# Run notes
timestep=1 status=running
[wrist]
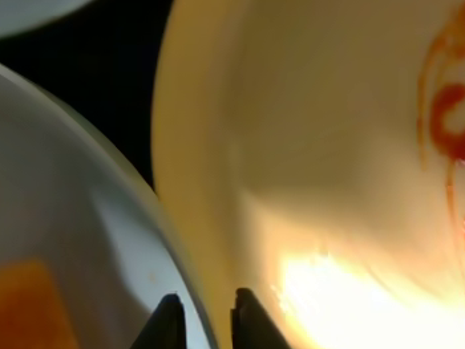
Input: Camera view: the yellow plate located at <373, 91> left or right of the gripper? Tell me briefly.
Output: Should be right.
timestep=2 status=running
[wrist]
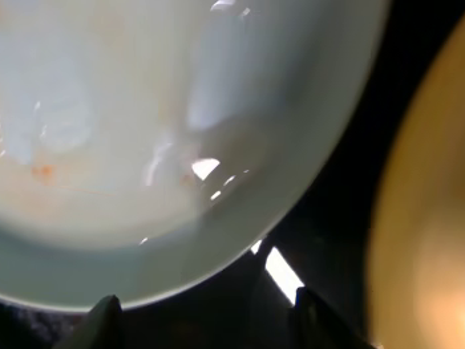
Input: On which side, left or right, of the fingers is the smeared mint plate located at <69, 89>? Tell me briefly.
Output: I'd say left.
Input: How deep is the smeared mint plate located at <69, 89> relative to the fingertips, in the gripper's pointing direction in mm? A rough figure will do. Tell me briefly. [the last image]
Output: 44mm from the fingertips.
